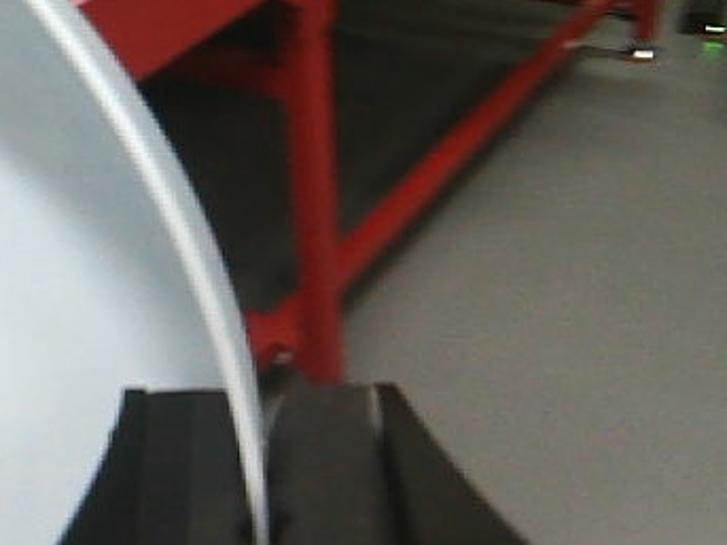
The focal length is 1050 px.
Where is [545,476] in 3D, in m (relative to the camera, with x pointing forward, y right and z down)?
(1.459, 0.237, 0.267)

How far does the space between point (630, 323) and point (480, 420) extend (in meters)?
0.327

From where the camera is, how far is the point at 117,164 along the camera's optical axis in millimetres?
121

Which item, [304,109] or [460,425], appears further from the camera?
[460,425]

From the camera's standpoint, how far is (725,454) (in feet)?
4.903

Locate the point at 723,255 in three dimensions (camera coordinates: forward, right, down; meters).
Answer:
(1.833, 0.595, -0.033)

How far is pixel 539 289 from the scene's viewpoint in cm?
176.1

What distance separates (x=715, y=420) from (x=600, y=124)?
807mm

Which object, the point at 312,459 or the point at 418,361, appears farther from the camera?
the point at 418,361

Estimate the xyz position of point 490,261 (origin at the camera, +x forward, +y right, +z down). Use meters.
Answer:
(1.817, 0.213, -0.019)

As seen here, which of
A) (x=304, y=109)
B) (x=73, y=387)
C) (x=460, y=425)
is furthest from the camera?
(x=460, y=425)

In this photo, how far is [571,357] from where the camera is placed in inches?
64.33

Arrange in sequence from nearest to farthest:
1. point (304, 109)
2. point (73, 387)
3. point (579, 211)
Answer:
point (73, 387)
point (304, 109)
point (579, 211)

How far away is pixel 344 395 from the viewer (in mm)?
114

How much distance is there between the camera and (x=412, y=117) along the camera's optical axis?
85.89 inches

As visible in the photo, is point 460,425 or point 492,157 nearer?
point 460,425

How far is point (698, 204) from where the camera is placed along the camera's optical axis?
1.945 m

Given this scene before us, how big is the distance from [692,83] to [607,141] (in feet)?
1.023

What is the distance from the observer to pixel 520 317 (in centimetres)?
170.5

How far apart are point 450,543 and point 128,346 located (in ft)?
0.210

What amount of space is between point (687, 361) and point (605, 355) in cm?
11.7

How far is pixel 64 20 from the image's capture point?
0.112 m

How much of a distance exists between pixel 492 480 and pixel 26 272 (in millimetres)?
1349
